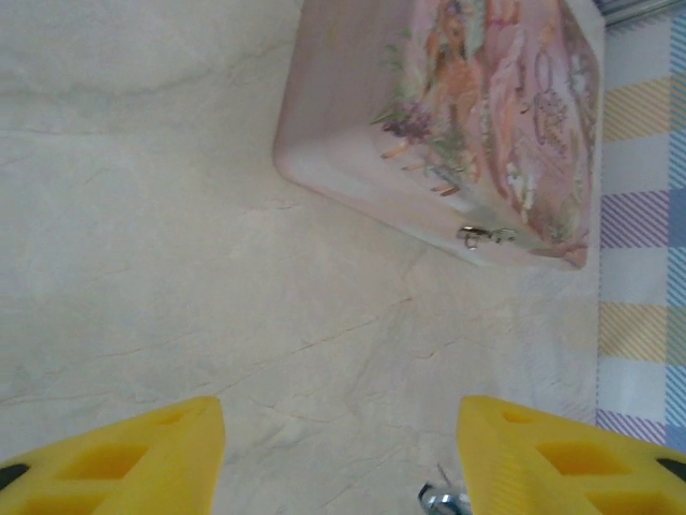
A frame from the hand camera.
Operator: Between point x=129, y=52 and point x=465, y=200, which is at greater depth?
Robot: Point x=465, y=200
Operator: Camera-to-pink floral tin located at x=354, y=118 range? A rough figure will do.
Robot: Around 176 mm
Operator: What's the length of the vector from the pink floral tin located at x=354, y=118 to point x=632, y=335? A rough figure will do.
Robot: Around 688 mm
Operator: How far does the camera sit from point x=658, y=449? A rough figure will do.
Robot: Around 66 mm
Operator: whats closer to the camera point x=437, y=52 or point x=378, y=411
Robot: Point x=437, y=52
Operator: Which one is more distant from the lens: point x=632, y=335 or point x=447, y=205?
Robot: Point x=632, y=335
